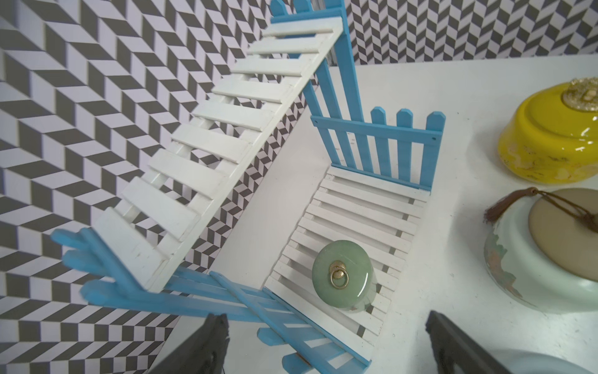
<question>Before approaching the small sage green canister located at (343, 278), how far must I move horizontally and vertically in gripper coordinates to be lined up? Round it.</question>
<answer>0.03 m right / 0.11 m down</answer>
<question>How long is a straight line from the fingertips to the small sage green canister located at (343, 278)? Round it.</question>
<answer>About 0.18 m</answer>
